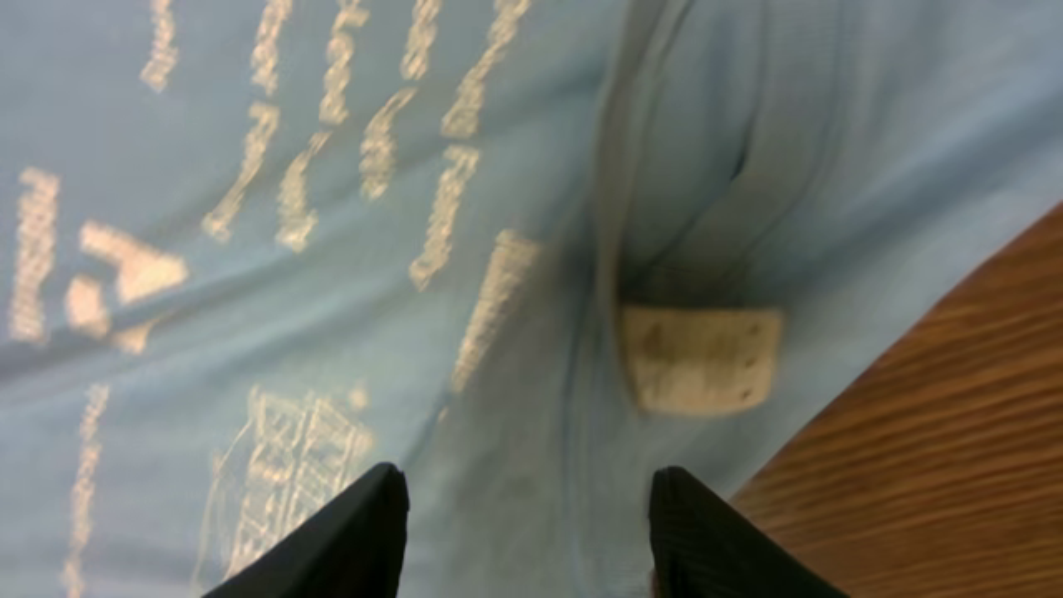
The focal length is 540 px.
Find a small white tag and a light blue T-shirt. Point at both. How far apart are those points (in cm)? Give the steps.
Small white tag: pixel (700, 351), depth: about 13.7 cm
Light blue T-shirt: pixel (352, 196), depth: about 14.7 cm
Gap across the image: about 10.0 cm
Depth gap = 14.7 - 13.7 = 1.0 cm
Total distance = sqrt(gap across the image^2 + depth gap^2) = sqrt(10.0^2 + 1.0^2) = 10.0 cm
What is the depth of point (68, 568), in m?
0.19
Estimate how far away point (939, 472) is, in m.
0.13
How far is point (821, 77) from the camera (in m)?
0.12
